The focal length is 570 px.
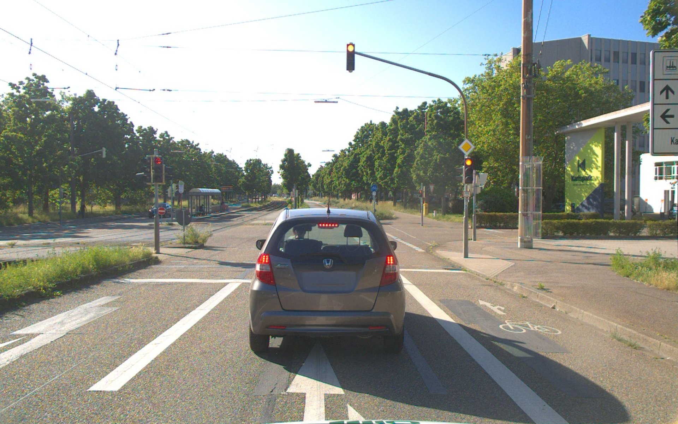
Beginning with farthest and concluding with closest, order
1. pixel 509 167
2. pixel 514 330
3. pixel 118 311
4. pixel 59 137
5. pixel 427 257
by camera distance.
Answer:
pixel 509 167 > pixel 59 137 > pixel 427 257 > pixel 118 311 > pixel 514 330

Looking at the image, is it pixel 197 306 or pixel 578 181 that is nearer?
pixel 197 306

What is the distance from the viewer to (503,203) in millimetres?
49649

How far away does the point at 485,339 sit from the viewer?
23.0 ft

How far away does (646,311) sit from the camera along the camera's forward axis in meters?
8.44

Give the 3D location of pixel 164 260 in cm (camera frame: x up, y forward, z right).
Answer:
(-145, 1666, -526)

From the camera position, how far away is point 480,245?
78.5ft

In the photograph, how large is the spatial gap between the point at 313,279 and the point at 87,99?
70.0m

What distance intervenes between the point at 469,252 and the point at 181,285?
12.2 metres

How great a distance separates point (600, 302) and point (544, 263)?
7497 millimetres

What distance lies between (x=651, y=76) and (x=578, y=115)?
4438 cm

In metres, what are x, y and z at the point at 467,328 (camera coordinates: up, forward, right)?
(-1.54, 7.72, 1.67)

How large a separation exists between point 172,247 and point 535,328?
16.5 metres

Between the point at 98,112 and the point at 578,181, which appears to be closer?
the point at 578,181

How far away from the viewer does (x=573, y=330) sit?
7.68 m

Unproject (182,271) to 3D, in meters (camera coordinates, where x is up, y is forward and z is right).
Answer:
(-1.47, 13.92, -3.96)

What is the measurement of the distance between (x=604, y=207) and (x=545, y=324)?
148 feet

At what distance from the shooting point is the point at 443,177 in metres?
54.7

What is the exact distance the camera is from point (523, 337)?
7069 millimetres

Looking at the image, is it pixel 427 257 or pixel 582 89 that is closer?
pixel 427 257

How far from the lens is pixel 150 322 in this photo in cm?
776

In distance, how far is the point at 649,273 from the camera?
41.4ft

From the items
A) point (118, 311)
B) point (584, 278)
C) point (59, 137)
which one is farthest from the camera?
point (59, 137)
